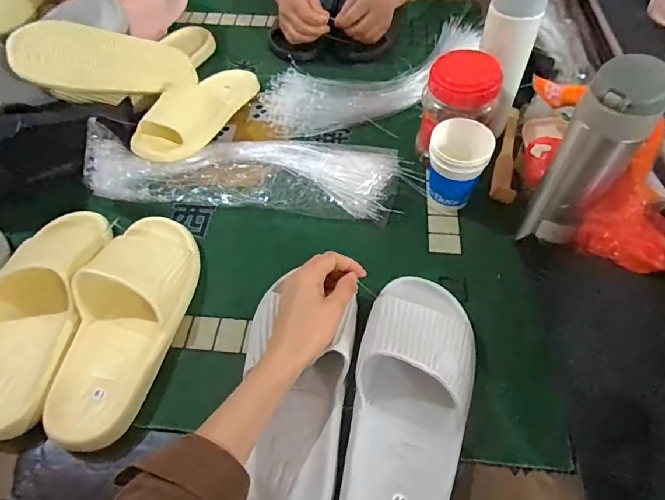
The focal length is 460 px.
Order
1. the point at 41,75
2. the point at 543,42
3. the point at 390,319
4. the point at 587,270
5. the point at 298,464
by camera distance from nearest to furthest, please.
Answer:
the point at 298,464 < the point at 390,319 < the point at 587,270 < the point at 41,75 < the point at 543,42

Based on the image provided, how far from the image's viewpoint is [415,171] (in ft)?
2.113

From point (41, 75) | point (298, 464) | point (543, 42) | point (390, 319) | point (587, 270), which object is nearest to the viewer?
point (298, 464)

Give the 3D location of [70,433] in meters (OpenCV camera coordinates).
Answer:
(-0.248, 0.173, 0.435)

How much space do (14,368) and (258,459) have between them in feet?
0.879

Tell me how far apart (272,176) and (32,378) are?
14.15 inches

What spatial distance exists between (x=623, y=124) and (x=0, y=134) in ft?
2.294

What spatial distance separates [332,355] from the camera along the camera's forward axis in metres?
0.444

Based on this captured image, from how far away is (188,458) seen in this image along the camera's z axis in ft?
1.159

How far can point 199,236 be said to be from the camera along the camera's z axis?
0.595 meters

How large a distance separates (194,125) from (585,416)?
1.911 ft

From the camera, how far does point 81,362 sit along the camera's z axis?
18.42 inches

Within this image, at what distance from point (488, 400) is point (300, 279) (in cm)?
22.9

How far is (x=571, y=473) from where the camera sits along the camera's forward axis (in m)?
0.412

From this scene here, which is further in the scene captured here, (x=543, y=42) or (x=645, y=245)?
(x=543, y=42)

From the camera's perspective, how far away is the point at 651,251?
44.6 cm

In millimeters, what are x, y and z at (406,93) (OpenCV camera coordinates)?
(122, -257, 754)

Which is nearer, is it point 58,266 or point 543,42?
point 58,266

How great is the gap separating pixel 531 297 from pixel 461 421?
7.02 inches

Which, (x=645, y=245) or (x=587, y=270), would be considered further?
(x=587, y=270)

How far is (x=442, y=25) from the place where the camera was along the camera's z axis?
0.906 metres

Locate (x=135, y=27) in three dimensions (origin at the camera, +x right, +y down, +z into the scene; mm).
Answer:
(-345, -389, 802)

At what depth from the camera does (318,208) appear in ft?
1.942
